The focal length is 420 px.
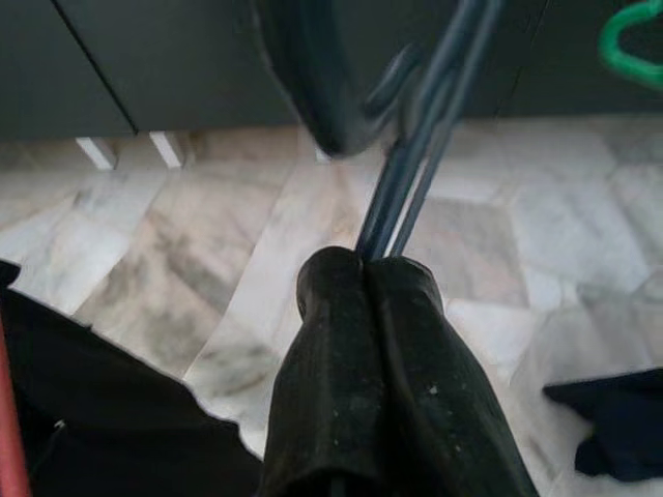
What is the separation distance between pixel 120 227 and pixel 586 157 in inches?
44.69

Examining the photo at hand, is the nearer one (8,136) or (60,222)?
(8,136)

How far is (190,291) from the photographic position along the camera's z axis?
911 mm

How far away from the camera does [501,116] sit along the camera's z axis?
808 mm

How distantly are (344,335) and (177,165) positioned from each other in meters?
1.106

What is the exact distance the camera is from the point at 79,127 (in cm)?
85.5

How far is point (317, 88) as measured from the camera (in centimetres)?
8.6

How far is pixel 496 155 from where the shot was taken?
40.95 inches

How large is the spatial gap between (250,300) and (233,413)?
224 millimetres

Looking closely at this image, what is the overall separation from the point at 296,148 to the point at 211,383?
0.603 metres

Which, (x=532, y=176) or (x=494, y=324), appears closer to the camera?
(x=494, y=324)

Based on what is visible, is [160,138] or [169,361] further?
[160,138]

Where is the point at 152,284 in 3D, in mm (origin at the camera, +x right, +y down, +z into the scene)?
(-402, 77, 925)

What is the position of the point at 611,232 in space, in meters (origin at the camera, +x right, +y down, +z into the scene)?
(0.602, -0.036, 0.920)

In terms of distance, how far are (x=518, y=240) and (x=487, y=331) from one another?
0.741ft

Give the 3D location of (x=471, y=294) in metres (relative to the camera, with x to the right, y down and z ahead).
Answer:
(0.279, 0.094, 0.870)

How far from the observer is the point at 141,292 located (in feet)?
3.009

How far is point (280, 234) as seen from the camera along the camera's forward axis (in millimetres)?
965

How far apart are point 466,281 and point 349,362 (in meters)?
0.867

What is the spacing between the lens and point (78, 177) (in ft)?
3.585

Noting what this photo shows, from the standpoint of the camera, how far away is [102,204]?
104.4cm
